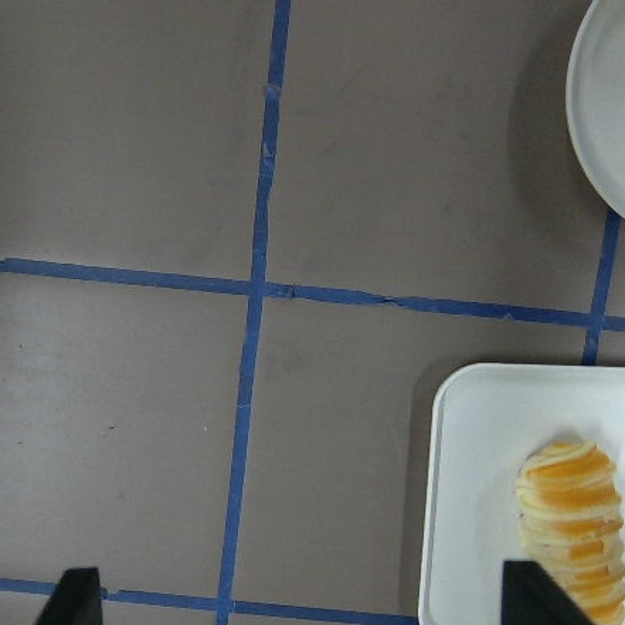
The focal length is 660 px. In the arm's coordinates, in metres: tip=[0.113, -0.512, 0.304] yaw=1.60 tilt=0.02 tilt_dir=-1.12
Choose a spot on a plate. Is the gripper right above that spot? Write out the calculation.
Plate: at (498, 411)
Going straight down, the gripper lands at: (274, 378)
Error right in the image: about 0.158 m
Error up in the image: about -0.027 m
Image right, in the arm's axes = (cos(yaw), sin(yaw)) = (cos(1.60), sin(1.60)) = (-0.029, 1.000)
Image up, in the arm's axes = (-sin(yaw), cos(yaw)) = (-1.000, -0.029)
Move = error right * image right + error up * image up = 0.158 * (-0.029, 1.000) + (-0.027) * (-1.000, -0.029) = (0.022, 0.159) m
New position = tip + move = (0.113, -0.512) + (0.022, 0.159) = (0.135, -0.353) m
Length of the move = sqrt(0.022^2 + 0.159^2) = 0.161 m
Lined up (within 0.02 m)? 0.161 >= 0.02, so no
